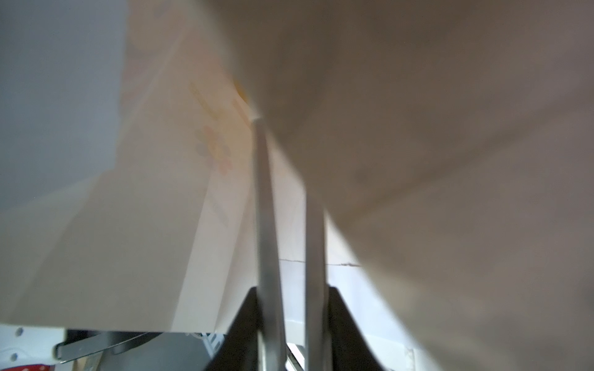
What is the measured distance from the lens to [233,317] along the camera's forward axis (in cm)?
20.0

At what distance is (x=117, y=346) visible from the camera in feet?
0.575

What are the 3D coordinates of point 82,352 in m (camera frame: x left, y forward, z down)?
(0.173, 0.169, 0.131)

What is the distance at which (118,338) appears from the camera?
0.171m

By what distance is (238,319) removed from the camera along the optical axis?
0.072 m

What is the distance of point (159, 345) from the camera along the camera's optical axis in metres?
0.365

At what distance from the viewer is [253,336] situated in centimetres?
7.3

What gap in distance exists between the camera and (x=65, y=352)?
169 mm

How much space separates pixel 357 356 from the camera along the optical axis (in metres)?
0.059

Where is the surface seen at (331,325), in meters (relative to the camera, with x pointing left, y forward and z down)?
(-0.013, 0.074, 0.048)

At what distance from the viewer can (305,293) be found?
8.1cm

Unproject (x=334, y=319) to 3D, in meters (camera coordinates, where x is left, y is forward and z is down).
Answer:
(-0.014, 0.073, 0.046)
